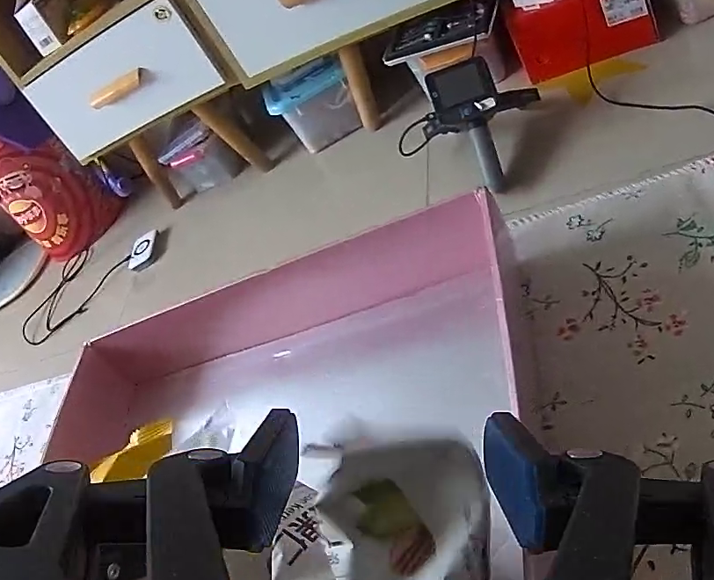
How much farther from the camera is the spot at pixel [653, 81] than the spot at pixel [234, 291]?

518 millimetres

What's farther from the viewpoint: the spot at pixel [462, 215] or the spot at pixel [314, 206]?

The spot at pixel [314, 206]

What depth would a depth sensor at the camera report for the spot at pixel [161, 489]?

85 millimetres

